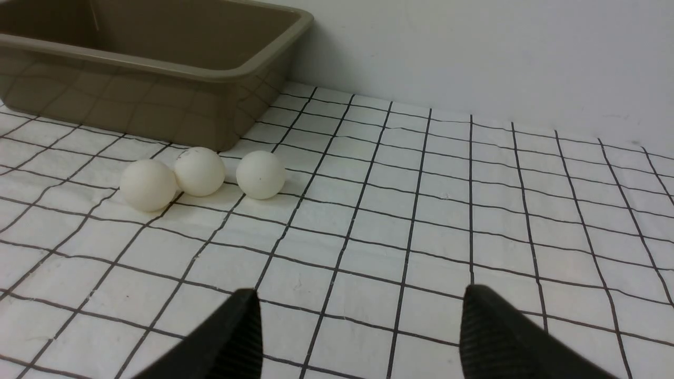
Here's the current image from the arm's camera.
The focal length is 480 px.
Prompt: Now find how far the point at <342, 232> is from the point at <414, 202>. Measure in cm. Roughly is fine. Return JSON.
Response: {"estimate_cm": 8}

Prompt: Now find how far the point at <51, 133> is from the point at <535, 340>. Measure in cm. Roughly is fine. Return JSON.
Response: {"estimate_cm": 49}

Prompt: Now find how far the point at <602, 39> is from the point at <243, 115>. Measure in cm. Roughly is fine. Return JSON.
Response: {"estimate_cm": 37}

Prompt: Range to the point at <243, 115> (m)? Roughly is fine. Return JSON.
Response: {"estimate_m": 0.45}

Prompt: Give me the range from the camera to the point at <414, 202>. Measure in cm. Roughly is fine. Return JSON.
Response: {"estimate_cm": 42}

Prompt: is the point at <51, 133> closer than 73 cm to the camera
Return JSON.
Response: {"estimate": true}

